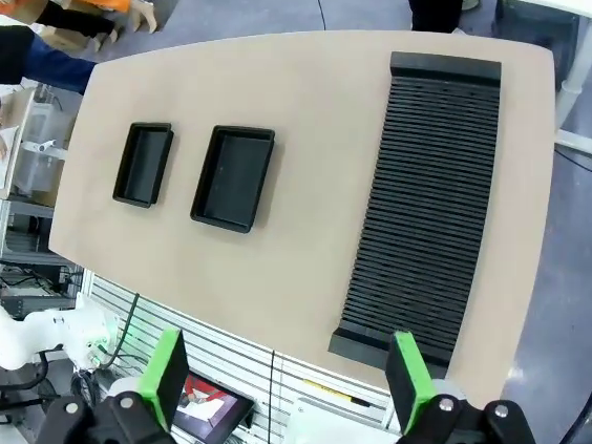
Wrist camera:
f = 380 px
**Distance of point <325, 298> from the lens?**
Roughly 60cm.

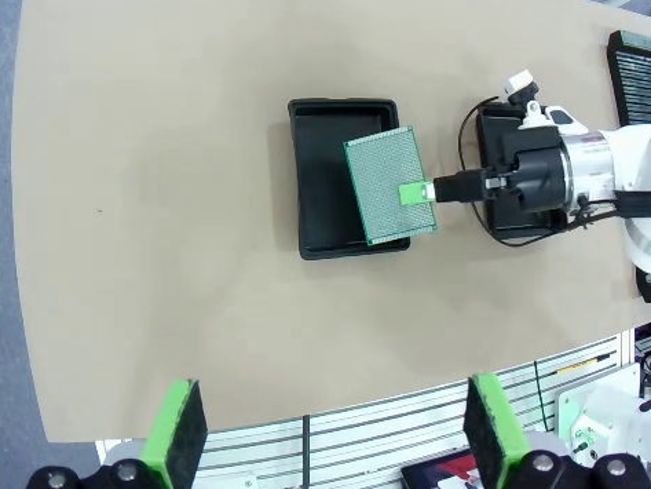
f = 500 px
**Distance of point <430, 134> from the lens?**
Roughly 64cm.

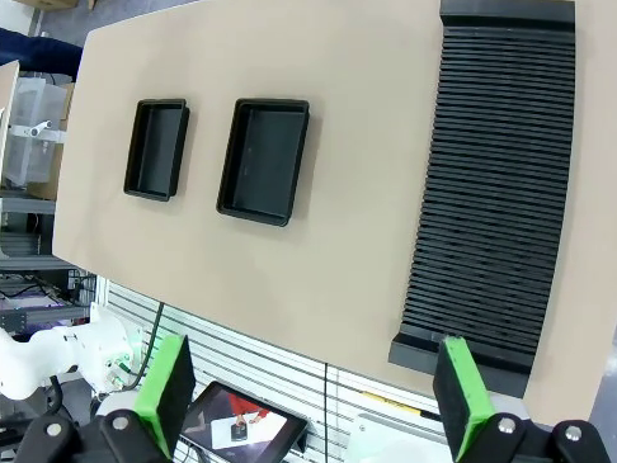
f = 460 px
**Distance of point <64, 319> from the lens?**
Roughly 208cm.

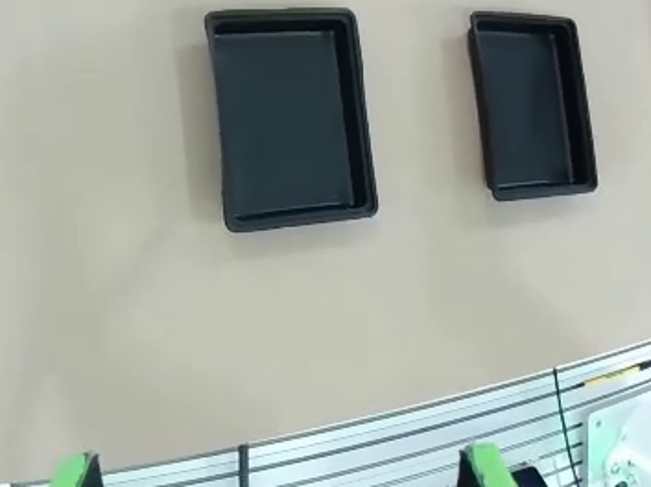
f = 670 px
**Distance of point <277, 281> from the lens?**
Roughly 60cm.

